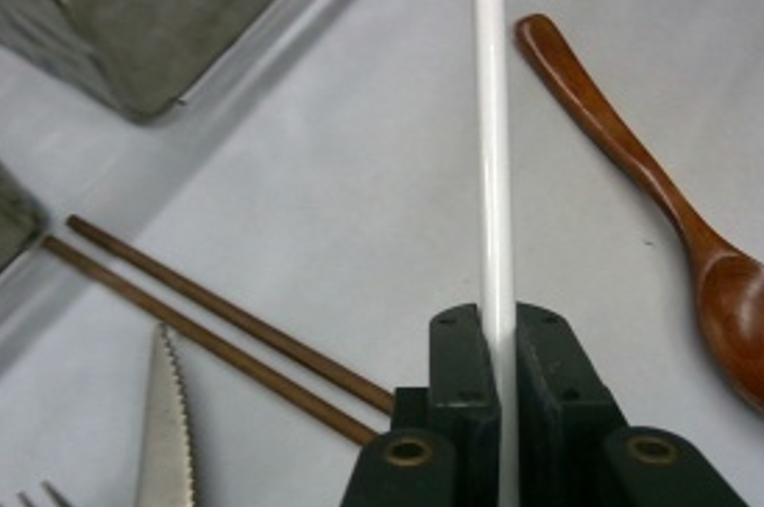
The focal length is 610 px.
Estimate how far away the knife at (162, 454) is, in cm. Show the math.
Real size ≈ 1.4 cm
Opposite edges: (143, 453), (193, 458)
Apparent size = √((193 - 143)² + (458 - 453)²) = 50 px
Distance from the camera = focal length × real size / apparent size = 610 × 1.4 / 50 = 17.1 cm
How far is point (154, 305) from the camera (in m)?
0.186
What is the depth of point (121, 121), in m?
0.209
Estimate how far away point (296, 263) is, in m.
0.198
